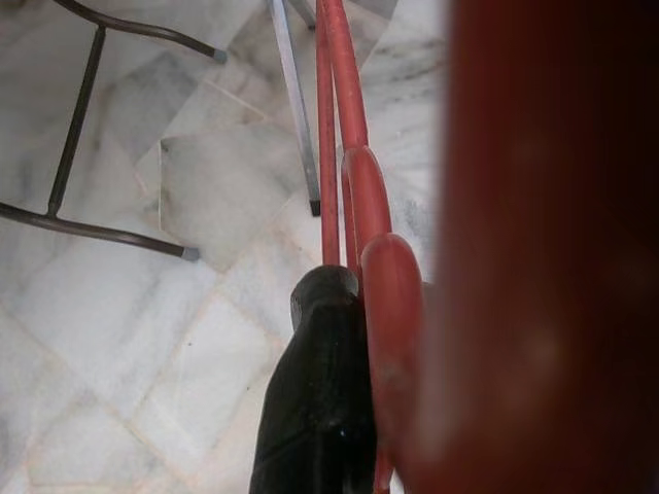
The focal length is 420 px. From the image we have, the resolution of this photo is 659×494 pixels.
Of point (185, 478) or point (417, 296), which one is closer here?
point (417, 296)

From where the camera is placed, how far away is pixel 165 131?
0.871 meters

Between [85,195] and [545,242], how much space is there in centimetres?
94.2

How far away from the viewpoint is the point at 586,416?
85 millimetres

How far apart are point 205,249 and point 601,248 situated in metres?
0.739

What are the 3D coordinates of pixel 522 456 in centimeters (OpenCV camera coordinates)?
(3.7, 4.1, 8.2)

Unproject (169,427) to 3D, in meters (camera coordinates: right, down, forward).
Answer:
(-0.270, 0.298, 0.692)

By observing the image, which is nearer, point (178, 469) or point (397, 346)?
point (397, 346)

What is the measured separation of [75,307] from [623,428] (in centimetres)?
89.3

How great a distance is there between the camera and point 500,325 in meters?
0.095

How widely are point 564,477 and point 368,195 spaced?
0.248 ft

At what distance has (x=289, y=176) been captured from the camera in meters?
0.795

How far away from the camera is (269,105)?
0.855 metres

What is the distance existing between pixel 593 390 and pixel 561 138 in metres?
0.063

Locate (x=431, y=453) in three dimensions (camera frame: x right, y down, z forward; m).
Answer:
(0.019, 0.038, 0.078)

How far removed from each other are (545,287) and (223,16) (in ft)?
3.450

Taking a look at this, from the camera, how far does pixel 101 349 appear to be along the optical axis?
752 mm

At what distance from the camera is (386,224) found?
0.112 meters

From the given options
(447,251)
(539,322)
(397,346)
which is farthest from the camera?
(447,251)

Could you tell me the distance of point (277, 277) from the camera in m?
0.737

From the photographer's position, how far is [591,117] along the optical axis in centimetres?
10.9

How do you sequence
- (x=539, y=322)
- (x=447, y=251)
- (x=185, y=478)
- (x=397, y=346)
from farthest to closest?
(x=185, y=478) > (x=447, y=251) > (x=539, y=322) > (x=397, y=346)

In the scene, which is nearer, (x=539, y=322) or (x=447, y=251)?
(x=539, y=322)
